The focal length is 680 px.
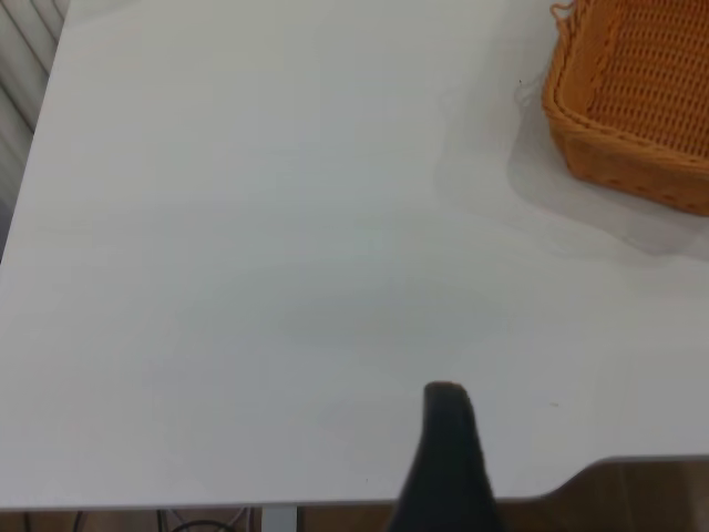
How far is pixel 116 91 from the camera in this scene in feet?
2.045

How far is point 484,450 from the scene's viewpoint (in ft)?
1.515

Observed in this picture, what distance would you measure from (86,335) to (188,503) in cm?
15.3

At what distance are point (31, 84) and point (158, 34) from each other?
0.139m

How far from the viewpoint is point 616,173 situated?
515mm

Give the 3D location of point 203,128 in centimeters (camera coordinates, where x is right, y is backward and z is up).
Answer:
(-14.0, -60.0, 12.9)

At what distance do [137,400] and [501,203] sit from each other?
0.317 m

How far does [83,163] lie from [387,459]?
361 millimetres

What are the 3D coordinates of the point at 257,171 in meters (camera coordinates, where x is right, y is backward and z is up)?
(-0.089, -0.576, 0.088)

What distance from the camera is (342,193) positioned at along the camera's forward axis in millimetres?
562

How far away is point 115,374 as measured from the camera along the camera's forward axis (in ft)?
1.639

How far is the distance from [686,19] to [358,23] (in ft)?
0.957

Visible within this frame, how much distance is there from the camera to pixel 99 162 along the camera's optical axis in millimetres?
588

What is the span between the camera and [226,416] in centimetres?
48.1

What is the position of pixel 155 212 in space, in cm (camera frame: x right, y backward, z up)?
(-17.0, -56.2, 5.1)

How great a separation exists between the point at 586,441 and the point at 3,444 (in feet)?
1.321

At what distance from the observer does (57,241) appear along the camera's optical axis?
1.816ft

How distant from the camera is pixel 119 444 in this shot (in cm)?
47.6
